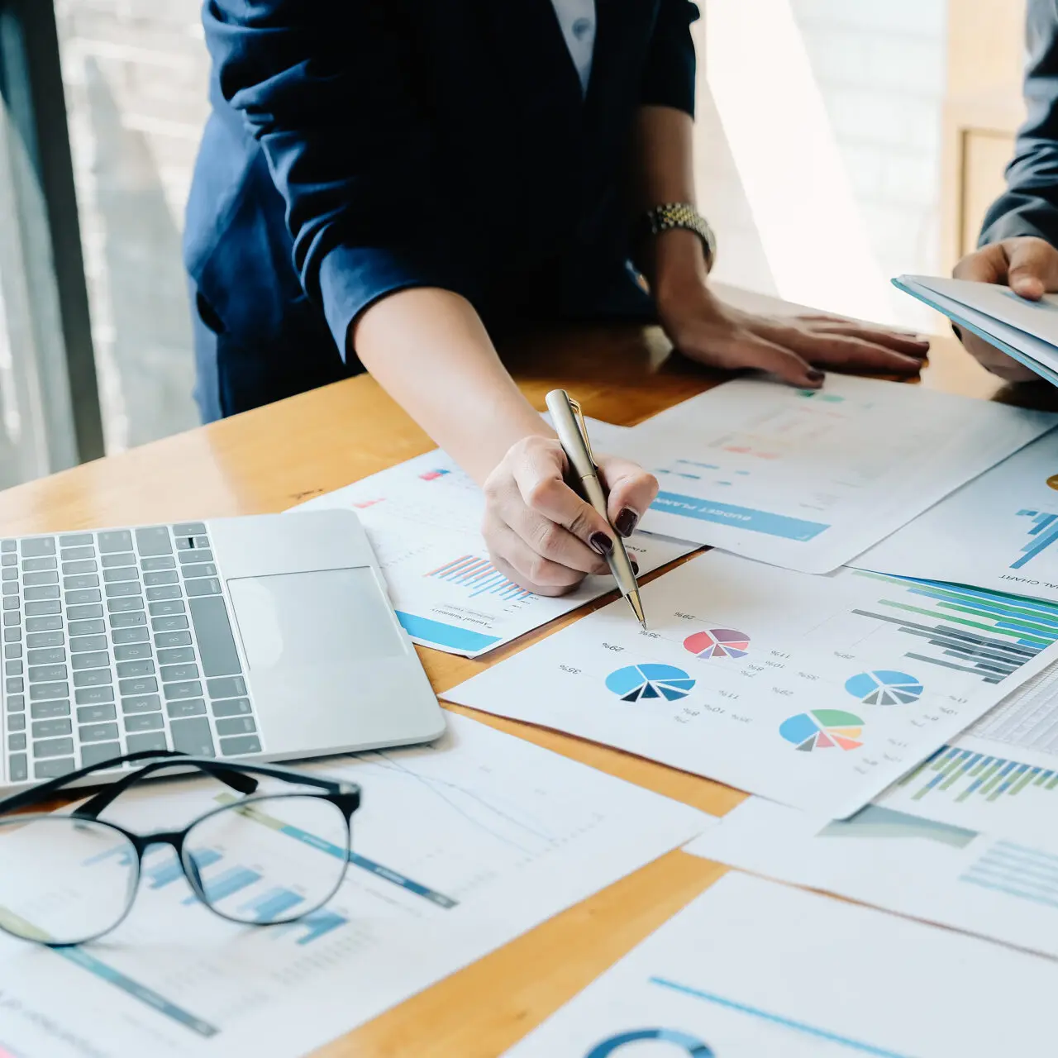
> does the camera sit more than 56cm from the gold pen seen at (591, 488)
Yes.
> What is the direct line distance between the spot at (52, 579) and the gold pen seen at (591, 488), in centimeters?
~23.4cm.
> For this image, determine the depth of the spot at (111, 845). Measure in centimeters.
~75.9cm.
